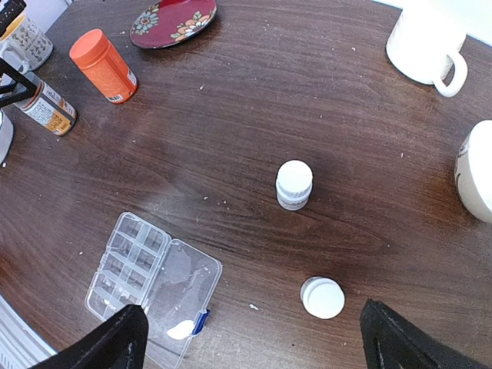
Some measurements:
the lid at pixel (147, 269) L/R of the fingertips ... left
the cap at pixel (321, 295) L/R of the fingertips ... right
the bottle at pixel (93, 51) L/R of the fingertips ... left
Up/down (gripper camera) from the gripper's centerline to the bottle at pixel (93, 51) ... up
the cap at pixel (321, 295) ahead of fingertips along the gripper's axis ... 0.069 m
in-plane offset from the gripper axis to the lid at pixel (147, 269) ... left by 0.111 m; down by 0.101 m
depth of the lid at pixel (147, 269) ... 0.255 m
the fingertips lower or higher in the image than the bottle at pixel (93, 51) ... lower
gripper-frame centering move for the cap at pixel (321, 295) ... right by 0.053 m; down by 0.064 m
